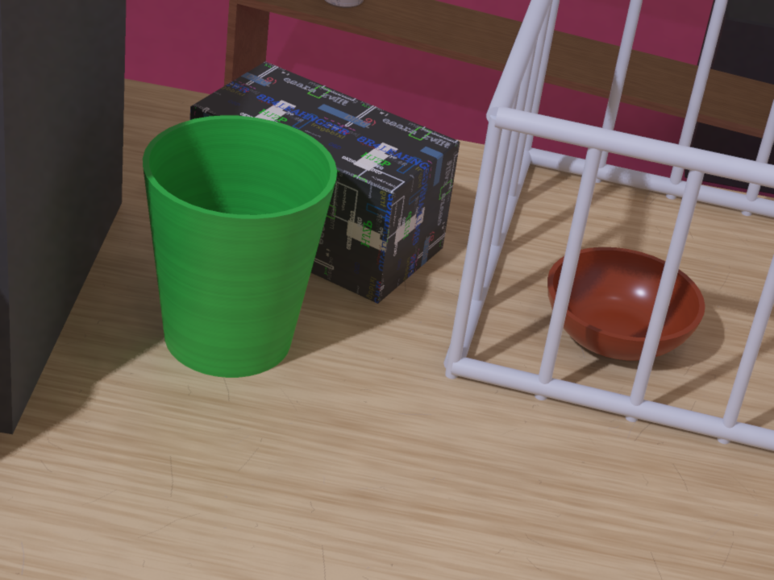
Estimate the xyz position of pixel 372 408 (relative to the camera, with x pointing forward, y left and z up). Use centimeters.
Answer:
(78.2, 0.7, -5.7)

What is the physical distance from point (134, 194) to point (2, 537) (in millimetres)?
274

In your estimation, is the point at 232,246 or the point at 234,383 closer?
the point at 232,246

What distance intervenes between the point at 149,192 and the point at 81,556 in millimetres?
168

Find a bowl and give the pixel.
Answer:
[624,302]

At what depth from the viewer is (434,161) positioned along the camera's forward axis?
840mm

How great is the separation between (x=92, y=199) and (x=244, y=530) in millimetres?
211

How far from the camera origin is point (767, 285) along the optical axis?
2.413 feet

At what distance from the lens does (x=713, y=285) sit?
0.901 meters

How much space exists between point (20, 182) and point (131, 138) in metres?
0.278

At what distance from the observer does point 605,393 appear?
793 millimetres

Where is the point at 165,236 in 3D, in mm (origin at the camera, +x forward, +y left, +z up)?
(743, 101, 25)

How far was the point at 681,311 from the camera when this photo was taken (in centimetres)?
85.0

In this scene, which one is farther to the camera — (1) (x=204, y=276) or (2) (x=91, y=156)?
(2) (x=91, y=156)

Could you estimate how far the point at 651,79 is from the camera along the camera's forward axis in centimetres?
243.3

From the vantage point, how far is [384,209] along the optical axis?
0.817 m

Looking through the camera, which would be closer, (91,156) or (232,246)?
(232,246)

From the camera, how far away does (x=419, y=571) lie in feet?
2.286
